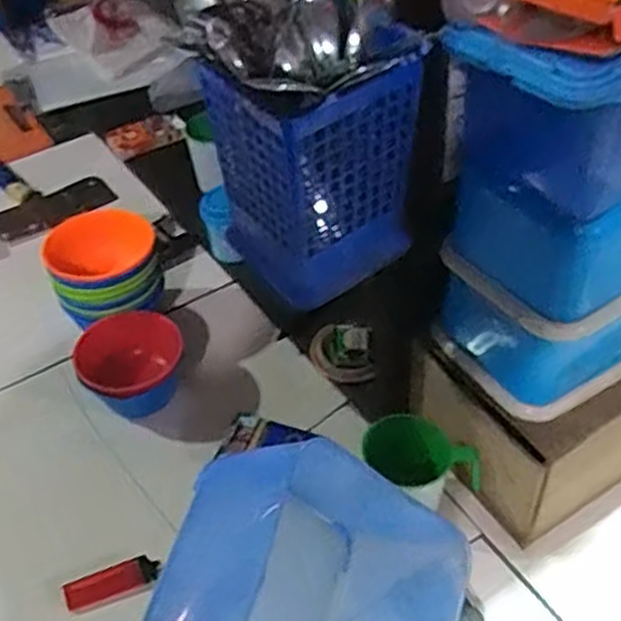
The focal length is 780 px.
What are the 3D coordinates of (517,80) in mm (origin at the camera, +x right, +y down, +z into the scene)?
(110, -122, 424)

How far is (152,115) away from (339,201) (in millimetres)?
766

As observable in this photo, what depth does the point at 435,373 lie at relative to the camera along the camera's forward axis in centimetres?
67.9

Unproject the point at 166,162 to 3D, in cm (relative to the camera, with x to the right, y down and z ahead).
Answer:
(-20.9, -21.5, 113.7)

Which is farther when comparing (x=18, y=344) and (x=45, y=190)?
(x=45, y=190)

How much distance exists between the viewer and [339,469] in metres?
0.349

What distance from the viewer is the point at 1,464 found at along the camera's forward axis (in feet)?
2.485

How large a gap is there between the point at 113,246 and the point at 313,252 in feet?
1.304

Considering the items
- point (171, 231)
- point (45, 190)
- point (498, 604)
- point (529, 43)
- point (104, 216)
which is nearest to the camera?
point (529, 43)

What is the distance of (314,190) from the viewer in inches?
17.51

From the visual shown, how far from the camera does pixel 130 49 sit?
1.306 meters

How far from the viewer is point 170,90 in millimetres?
1147

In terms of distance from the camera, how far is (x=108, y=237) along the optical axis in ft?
2.677

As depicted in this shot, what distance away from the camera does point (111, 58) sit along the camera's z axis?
1.310m

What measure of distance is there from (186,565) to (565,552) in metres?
0.412

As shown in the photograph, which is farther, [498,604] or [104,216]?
[104,216]

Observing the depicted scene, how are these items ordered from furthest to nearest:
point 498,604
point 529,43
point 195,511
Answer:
point 498,604
point 529,43
point 195,511

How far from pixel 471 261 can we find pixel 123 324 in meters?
0.374

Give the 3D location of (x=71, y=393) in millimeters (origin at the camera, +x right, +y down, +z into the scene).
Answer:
(-251, 87, 804)

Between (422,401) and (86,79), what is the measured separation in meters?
0.883

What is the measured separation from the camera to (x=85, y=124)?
121.8 centimetres

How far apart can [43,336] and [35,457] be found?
0.569ft

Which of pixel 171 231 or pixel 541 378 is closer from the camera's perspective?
pixel 541 378
